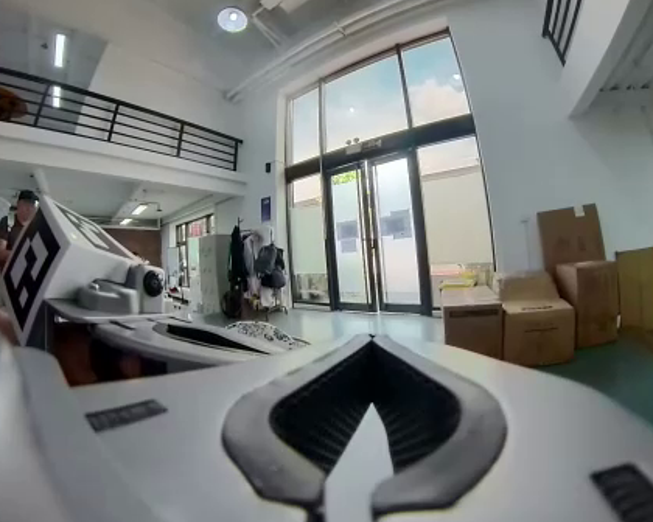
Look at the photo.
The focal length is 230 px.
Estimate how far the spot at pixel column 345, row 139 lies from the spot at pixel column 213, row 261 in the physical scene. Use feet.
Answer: about 11.0ft
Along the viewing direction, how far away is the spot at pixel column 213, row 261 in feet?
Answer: about 14.9ft
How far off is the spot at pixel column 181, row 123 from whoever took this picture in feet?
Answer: about 11.8ft
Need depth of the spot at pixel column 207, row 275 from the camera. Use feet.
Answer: about 15.6ft
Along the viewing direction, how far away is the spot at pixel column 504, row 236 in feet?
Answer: about 6.9ft
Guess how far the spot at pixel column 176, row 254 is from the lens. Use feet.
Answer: about 20.6ft
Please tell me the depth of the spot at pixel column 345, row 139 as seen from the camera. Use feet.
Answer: about 11.3ft
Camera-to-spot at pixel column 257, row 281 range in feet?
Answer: about 12.3ft
